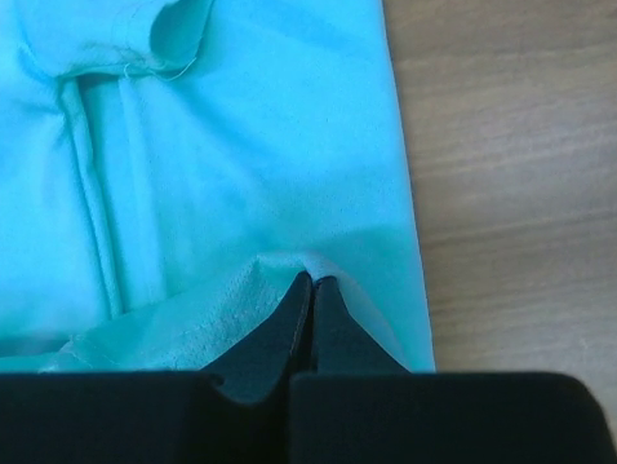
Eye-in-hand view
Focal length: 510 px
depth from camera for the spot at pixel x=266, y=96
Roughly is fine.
8 inches.
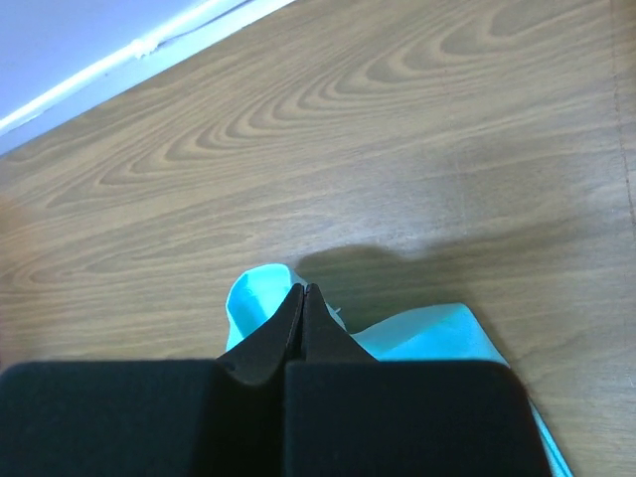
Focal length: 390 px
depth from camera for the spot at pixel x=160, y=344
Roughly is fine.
13 inches.
